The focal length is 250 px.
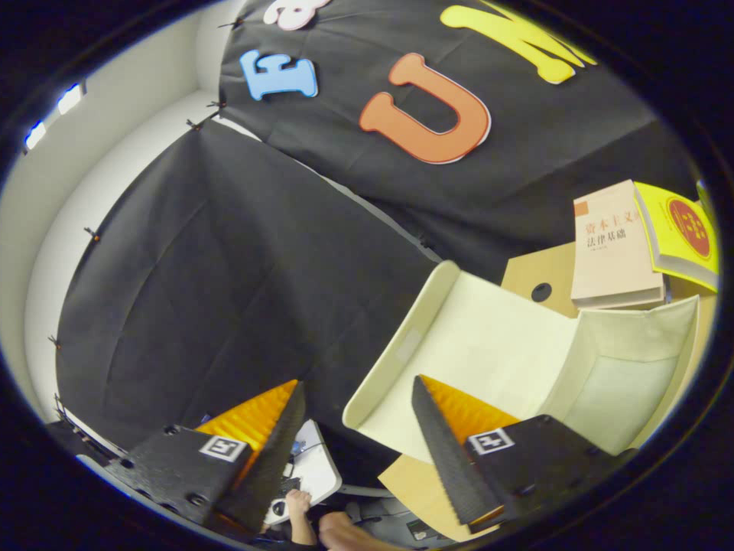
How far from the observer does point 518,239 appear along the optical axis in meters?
0.640

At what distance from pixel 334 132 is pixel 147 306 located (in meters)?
0.951

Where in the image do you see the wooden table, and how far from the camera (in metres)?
[532, 272], 0.553 metres

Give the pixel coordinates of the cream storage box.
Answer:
(619, 375)

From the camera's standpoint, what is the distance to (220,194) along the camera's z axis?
74.1cm

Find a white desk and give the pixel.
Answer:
(319,466)

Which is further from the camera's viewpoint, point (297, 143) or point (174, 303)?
point (297, 143)

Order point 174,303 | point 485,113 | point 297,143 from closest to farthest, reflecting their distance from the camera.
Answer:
1. point 485,113
2. point 174,303
3. point 297,143

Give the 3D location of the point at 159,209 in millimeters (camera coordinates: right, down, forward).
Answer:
(-784, -297, 649)

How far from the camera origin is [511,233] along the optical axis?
637 mm

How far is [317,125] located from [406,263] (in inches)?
25.58

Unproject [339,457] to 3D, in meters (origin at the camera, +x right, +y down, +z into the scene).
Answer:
(-0.090, 0.813, 0.694)

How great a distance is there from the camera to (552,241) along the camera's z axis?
560mm

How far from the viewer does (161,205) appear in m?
0.653

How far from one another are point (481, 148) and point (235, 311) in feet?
2.980

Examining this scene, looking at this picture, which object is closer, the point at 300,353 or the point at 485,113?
the point at 485,113

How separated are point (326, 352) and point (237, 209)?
656mm

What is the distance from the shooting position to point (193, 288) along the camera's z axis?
2.229 feet

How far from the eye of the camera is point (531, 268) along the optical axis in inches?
22.27

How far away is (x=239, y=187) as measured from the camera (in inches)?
30.03
